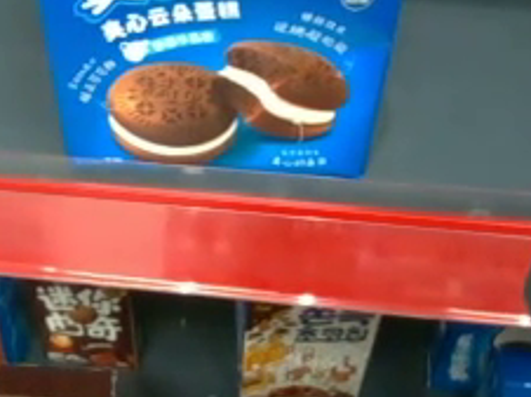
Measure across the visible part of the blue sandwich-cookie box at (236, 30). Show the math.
Actual size ≈ 10.5 cm
Opposite edges: (43, 30), (398, 30)
Size in the image = 398 - 43 = 355 px
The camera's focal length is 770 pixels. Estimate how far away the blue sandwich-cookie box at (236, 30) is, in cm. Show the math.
Depth = focal length × actual size / size in the image = 770 × 10.5 / 355 = 22.8 cm
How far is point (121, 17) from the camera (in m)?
0.228
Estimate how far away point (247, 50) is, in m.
0.229
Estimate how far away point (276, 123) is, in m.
0.247
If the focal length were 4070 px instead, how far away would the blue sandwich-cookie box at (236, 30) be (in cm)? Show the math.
Depth = focal length × actual size / size in the image = 4070 × 10.5 / 355 = 120.4 cm
